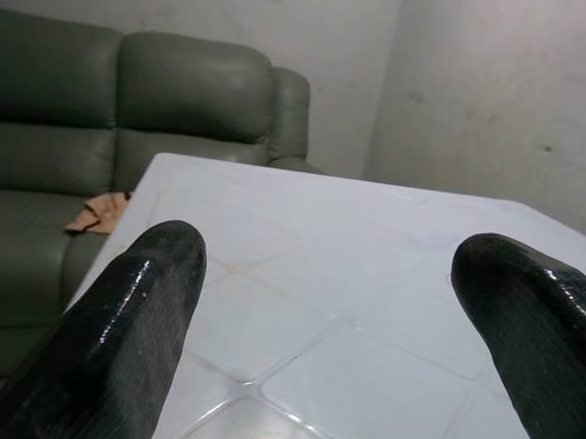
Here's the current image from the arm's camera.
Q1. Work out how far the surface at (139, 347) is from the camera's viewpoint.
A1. 2.6 inches

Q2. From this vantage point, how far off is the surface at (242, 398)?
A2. 10.3 inches

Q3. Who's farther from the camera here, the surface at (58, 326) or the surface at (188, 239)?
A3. The surface at (188, 239)

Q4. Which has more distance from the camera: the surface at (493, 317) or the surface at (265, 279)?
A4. The surface at (265, 279)

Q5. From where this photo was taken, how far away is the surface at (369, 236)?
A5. 21.6 inches

